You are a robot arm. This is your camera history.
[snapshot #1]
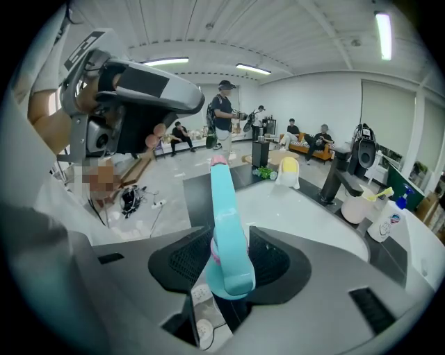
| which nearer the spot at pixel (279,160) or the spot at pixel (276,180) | The spot at pixel (276,180) |
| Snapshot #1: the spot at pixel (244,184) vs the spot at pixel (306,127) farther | The spot at pixel (306,127) |
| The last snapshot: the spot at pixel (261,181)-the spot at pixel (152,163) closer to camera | The spot at pixel (261,181) |
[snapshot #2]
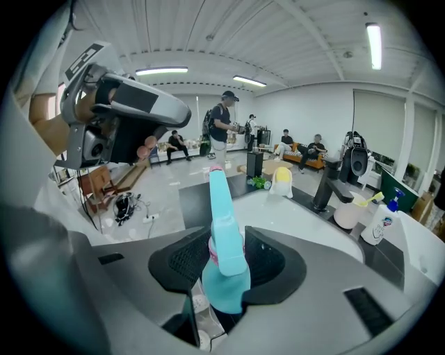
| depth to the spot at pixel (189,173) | 261 cm |
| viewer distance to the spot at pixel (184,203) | 37 cm |
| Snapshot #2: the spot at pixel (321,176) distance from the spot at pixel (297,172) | 60 cm |
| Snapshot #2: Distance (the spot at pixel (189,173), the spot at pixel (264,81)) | 375 cm |
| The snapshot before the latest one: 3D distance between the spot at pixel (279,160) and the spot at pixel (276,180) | 111 cm |
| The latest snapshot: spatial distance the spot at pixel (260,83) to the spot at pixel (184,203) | 361 cm |
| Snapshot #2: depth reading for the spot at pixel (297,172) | 237 cm |
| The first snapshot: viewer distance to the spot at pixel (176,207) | 133 cm |
